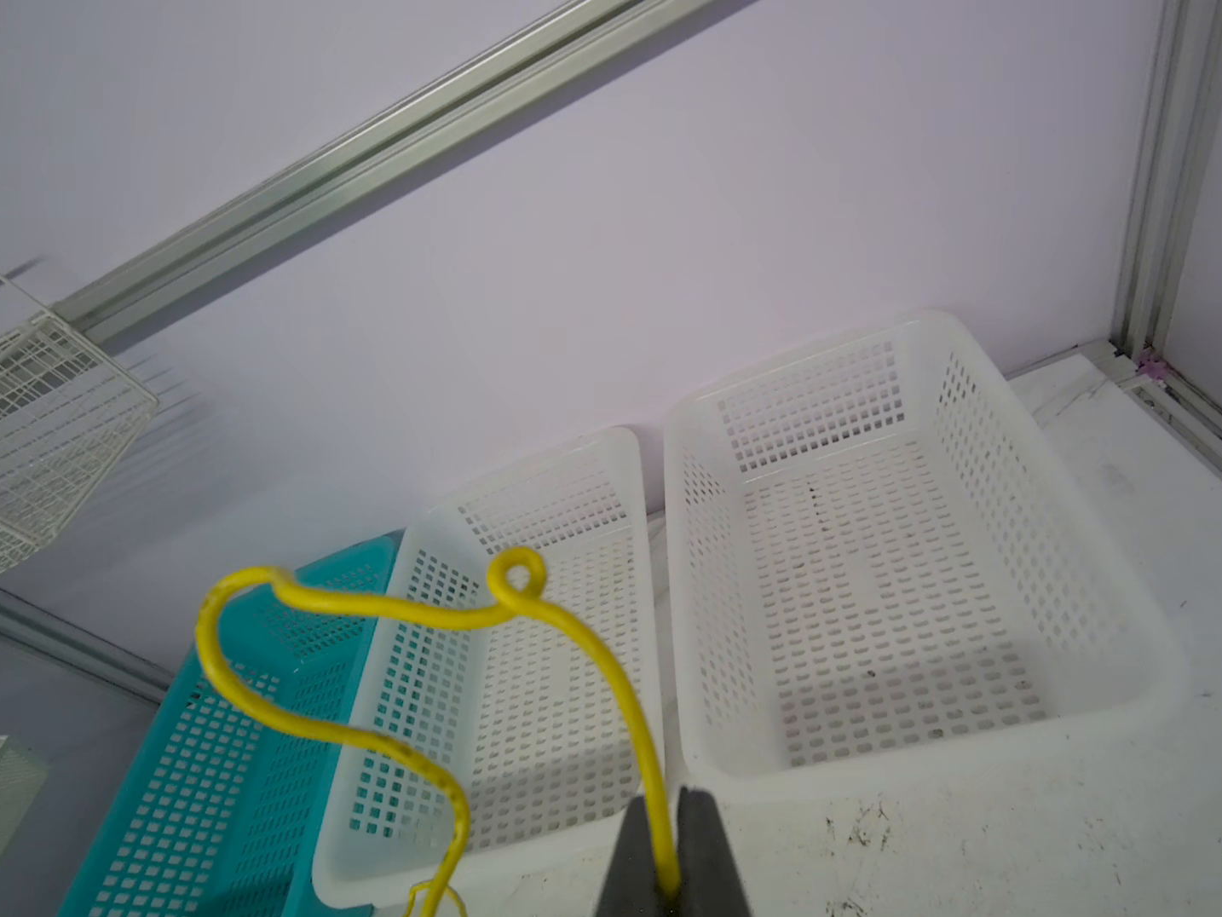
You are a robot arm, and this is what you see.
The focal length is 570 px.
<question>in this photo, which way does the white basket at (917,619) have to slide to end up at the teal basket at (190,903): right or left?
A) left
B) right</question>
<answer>A)</answer>
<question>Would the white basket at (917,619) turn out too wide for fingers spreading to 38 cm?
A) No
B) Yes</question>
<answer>A)</answer>
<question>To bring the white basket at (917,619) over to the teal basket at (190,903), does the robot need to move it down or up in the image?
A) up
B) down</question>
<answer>B)</answer>
